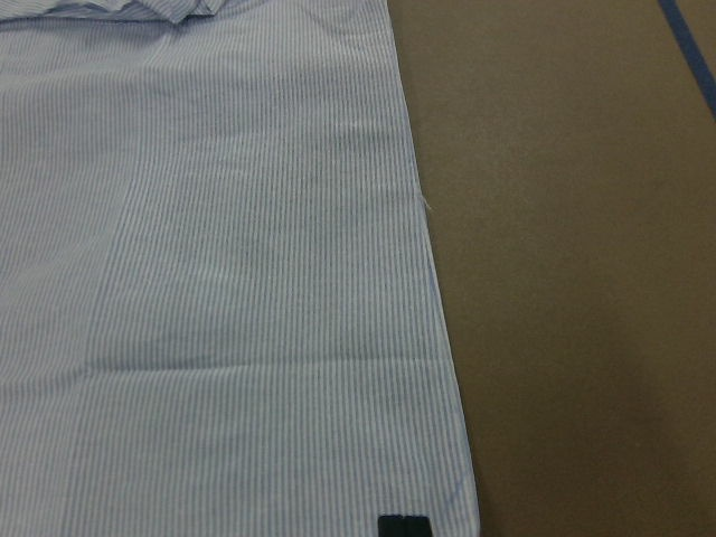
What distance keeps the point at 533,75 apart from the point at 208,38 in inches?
7.70

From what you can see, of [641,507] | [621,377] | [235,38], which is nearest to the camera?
[641,507]

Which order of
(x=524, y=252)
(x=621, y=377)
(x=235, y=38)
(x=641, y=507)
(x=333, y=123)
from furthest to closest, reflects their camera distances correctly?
1. (x=235, y=38)
2. (x=333, y=123)
3. (x=524, y=252)
4. (x=621, y=377)
5. (x=641, y=507)

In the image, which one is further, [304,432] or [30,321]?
[30,321]

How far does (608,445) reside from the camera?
19.7 centimetres

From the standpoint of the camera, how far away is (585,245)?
23.8 centimetres

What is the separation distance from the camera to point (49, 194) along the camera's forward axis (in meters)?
0.276

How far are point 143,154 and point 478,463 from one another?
9.02 inches

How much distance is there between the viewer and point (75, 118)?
294 mm

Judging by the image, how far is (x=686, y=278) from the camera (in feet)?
0.744

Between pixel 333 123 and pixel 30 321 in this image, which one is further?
pixel 333 123

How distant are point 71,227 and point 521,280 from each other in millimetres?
224

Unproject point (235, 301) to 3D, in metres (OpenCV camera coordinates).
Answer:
(-0.056, 0.016, 0.236)

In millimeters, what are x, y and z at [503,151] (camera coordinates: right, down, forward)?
(75, -60, 267)

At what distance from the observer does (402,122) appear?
0.916ft

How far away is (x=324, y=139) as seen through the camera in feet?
0.913

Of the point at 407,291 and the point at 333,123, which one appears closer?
the point at 407,291

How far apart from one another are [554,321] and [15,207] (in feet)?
0.908

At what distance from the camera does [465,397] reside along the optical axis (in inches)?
8.26

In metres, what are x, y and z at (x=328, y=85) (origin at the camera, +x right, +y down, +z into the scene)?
(-0.018, -0.103, 0.294)

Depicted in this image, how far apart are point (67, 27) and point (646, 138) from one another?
36.4 centimetres

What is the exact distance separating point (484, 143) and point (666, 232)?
0.096m

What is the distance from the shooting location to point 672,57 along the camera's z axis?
0.949 ft
